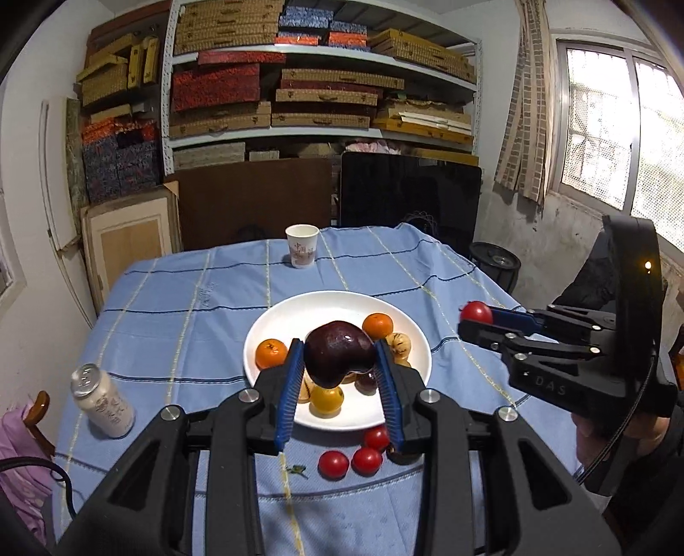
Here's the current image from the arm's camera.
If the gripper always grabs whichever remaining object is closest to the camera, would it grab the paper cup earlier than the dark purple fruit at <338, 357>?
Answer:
No.
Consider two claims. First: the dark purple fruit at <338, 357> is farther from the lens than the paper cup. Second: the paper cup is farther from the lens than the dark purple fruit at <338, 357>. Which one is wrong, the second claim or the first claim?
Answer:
The first claim.
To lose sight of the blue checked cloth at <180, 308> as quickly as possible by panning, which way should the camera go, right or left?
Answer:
Right.
